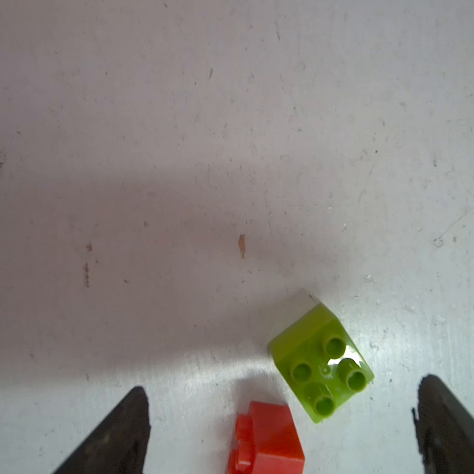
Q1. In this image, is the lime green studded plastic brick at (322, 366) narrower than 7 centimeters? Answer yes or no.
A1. yes

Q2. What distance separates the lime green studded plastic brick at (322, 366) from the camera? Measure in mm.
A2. around 124 millimeters

